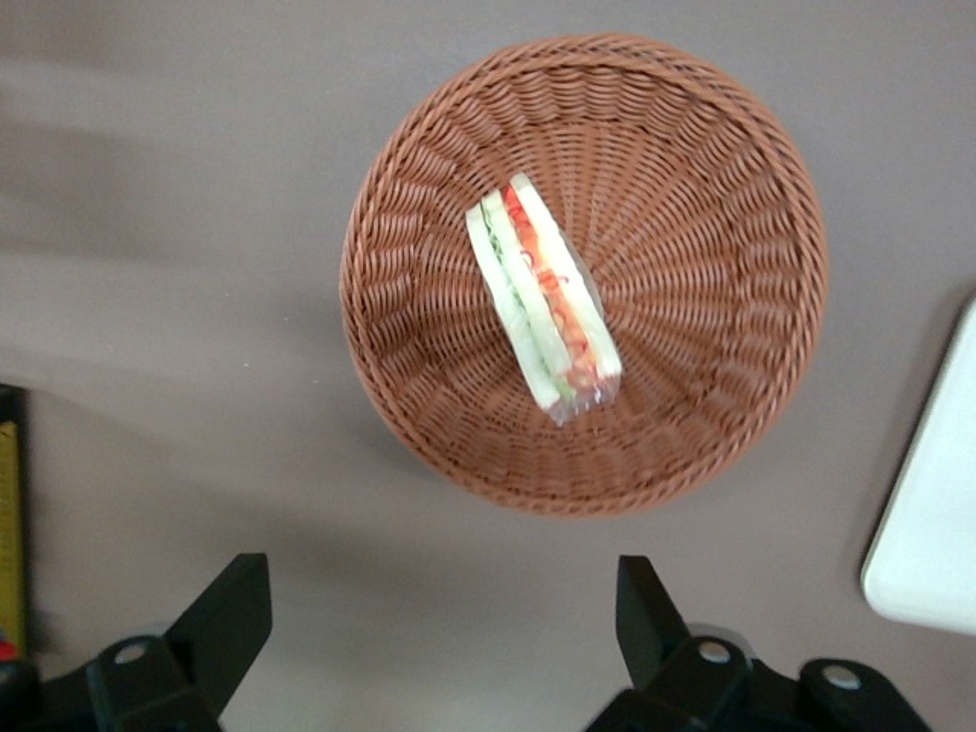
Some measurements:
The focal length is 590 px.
1. Tell me how far the end effector's fingertips are from the sandwich. A rough figure will do. Reply in plain English. Don't guess: give "absent" if it isn't shown.
The fingertips are 19 cm from the sandwich.
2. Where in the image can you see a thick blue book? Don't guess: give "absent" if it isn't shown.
absent
3. Any tray in view? Yes or no?
yes
4. Would a 40 cm advance of the TCP along its approach vector fall short of the basket at x=717, y=351? Yes or no? Don't guess: give "absent" if it isn't shown.
no
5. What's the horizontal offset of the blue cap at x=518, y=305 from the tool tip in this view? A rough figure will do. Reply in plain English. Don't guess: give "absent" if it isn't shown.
absent
